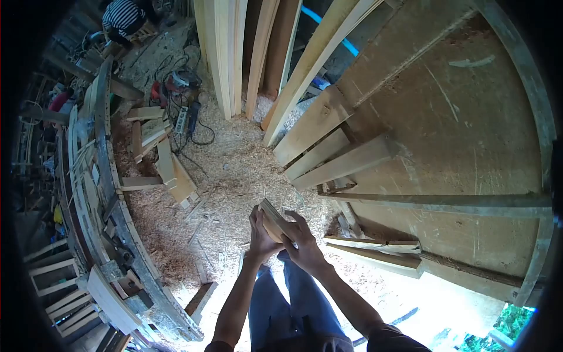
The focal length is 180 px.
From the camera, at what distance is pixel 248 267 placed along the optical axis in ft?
1.45

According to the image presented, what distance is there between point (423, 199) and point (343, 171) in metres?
0.34

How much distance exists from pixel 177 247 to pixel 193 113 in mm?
987

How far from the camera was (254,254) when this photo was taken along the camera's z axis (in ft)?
1.51

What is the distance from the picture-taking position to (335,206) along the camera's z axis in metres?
1.21

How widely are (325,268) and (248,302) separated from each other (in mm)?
224

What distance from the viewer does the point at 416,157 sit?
15.86 inches

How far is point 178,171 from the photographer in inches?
43.80

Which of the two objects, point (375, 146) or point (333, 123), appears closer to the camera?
point (375, 146)

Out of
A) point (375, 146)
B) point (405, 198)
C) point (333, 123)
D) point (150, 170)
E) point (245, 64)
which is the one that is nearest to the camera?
point (405, 198)

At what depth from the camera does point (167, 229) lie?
1.08 metres

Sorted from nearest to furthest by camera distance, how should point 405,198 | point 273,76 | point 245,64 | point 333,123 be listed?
point 405,198, point 333,123, point 245,64, point 273,76

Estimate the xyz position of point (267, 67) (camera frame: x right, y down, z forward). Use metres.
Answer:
(-0.119, -0.646, 0.877)

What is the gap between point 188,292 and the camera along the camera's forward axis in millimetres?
1032

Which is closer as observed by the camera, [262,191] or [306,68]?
[306,68]

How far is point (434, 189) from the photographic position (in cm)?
38.4

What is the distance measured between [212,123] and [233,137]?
0.20 metres

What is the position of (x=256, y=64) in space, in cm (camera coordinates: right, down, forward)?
(-13.1, -48.2, 62.9)

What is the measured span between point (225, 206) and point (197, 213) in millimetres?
234

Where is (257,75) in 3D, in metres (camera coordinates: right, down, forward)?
(-0.138, -0.472, 0.704)

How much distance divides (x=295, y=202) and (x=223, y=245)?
62.2 cm

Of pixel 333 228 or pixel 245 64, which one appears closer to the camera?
pixel 245 64

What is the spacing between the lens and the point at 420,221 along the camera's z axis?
1.609 feet
